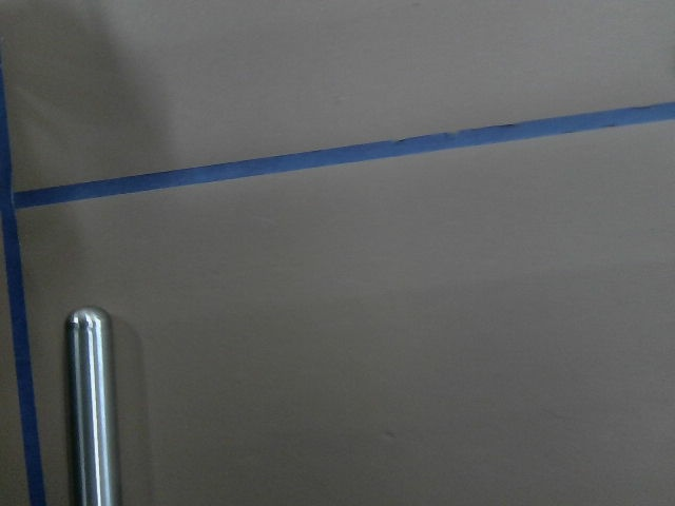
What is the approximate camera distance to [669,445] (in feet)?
0.859

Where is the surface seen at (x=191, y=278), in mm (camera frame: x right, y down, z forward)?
(-84, 13, 282)

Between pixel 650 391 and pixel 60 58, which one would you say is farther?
pixel 60 58

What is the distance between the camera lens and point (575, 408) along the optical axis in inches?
10.46

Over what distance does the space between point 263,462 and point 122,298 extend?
0.403 ft

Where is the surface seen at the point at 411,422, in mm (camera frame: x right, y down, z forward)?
(41, 92, 271)

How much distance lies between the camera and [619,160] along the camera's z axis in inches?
10.64

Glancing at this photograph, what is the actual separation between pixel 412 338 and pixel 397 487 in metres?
0.082

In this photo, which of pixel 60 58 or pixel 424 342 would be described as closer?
pixel 424 342

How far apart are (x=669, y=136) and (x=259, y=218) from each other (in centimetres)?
23.2

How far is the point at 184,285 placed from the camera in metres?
0.282

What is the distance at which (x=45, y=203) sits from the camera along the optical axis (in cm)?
28.9

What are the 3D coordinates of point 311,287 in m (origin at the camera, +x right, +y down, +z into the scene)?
(-0.015, 0.018, 0.277)

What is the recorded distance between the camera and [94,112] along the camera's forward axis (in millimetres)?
290

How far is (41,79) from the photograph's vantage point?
0.960 ft

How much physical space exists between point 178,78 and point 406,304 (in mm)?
186

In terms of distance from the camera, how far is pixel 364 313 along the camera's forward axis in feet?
0.902

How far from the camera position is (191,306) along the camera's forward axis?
0.281 m

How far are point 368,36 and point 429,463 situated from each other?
0.796 feet

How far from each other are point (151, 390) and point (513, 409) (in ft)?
0.664
